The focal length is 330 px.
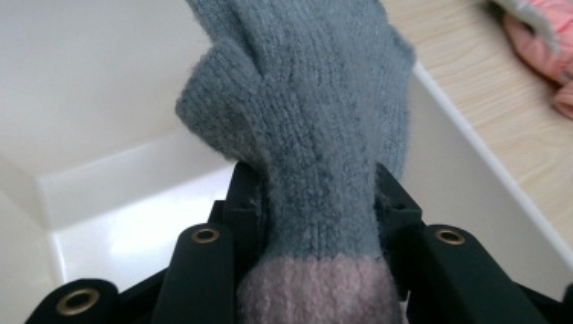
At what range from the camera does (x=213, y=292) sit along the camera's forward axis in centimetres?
5.6

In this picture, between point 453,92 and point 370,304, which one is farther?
point 453,92

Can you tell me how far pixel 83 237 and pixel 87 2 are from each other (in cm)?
15.9

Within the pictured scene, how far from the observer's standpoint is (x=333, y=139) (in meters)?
0.08

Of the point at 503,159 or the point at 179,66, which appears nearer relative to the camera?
the point at 179,66

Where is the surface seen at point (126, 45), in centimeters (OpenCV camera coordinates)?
(-9.8, -7.1, 19.9)

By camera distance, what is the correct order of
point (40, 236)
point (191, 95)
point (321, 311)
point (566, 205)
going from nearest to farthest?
point (321, 311), point (191, 95), point (40, 236), point (566, 205)

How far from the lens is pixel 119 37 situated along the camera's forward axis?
7.61 inches

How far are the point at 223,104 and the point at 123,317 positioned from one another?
53 millimetres

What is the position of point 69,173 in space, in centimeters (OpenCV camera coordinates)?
(-16.9, 0.9, 25.2)

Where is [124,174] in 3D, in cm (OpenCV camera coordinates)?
(-12.8, 1.0, 25.8)

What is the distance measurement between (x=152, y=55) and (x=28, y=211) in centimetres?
13.8

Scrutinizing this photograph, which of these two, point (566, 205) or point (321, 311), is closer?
point (321, 311)

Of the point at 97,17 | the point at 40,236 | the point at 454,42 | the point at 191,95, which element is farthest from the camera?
the point at 454,42

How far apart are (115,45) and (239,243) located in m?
0.17

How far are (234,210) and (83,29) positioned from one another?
166mm

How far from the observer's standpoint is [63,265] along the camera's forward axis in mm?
225

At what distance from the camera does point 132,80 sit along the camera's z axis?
221 mm

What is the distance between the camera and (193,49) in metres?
0.23

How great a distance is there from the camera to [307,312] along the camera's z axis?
0.07 meters

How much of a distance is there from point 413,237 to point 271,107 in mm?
45

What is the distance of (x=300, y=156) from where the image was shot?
0.259 ft

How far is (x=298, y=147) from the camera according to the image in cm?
7.9
